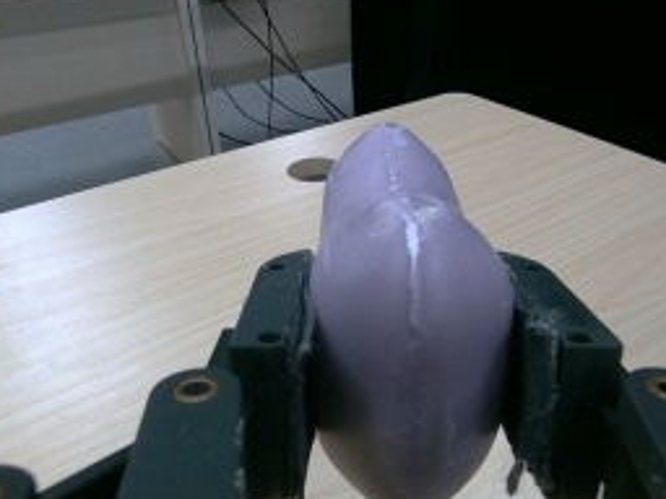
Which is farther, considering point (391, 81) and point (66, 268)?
point (391, 81)

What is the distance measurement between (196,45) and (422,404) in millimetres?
1875

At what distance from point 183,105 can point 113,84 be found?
0.23 m

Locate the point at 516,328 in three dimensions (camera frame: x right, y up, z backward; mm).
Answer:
(28, -12, -84)

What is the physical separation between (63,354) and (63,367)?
0.41 inches

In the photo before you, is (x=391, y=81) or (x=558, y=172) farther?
(x=391, y=81)

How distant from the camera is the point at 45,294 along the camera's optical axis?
363mm

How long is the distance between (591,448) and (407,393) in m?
0.03

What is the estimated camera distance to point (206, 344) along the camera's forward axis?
316 mm

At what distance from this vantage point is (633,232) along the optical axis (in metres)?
0.39

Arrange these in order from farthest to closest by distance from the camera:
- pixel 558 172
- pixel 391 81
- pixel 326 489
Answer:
pixel 391 81 → pixel 558 172 → pixel 326 489

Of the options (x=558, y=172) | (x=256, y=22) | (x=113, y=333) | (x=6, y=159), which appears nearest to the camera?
(x=113, y=333)

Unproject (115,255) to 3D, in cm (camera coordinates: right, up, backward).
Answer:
(-15.1, -0.5, -39.9)

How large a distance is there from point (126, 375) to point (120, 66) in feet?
5.37

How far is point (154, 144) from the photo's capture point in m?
2.56

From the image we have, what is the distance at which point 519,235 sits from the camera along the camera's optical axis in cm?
39.8

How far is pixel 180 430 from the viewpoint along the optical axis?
0.205ft

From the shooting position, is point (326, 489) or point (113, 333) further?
point (113, 333)

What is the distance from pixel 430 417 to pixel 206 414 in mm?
29

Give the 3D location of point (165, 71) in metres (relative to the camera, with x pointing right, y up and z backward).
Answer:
(-0.522, 0.557, -1.789)

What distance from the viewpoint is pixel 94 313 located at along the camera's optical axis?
34.5cm

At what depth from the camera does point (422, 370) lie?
0.07m

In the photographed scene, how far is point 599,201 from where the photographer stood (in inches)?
17.01
